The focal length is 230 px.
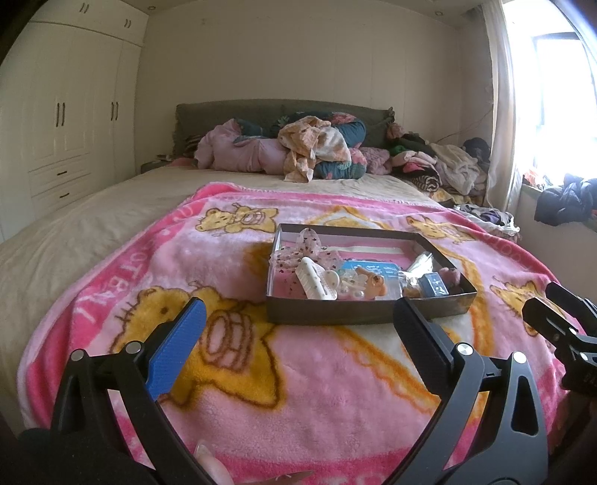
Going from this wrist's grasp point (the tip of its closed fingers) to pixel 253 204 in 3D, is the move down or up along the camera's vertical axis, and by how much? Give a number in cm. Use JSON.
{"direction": "up", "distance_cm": 13.2}

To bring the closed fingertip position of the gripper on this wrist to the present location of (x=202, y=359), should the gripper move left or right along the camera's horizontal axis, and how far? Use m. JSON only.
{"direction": "left", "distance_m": 0.095}

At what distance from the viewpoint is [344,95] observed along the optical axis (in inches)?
77.93

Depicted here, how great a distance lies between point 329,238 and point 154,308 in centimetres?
34.1

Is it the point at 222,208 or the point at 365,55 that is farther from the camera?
the point at 365,55

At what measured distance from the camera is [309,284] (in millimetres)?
281

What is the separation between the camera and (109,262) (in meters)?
0.323

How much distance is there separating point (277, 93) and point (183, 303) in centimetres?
232.3

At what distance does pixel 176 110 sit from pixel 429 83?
278.2 cm

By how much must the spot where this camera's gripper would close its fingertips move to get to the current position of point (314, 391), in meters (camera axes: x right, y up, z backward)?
(0.015, -0.107, -0.047)

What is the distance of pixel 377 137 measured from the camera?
6.301 feet

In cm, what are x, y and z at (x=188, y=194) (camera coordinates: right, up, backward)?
(-45.0, 17.8, -86.1)

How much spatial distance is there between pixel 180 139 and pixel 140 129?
80.2 centimetres

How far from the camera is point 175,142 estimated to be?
1.988 meters

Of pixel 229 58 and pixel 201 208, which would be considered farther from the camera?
pixel 229 58

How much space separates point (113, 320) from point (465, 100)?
10.010 ft

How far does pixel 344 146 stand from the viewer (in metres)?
1.223

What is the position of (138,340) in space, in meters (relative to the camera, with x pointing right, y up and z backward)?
(-0.186, -0.121, -0.201)

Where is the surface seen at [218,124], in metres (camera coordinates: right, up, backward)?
(-0.759, 1.083, -1.923)

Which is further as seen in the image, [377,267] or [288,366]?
[377,267]

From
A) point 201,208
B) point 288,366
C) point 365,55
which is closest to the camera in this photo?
point 288,366

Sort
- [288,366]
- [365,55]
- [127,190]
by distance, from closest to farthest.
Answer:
[288,366]
[127,190]
[365,55]

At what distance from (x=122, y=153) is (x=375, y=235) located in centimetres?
287.9

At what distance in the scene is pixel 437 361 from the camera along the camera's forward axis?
2.43 inches

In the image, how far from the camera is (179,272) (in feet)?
1.108

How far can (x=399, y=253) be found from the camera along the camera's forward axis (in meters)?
0.442

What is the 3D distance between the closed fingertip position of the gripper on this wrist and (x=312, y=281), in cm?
15.1
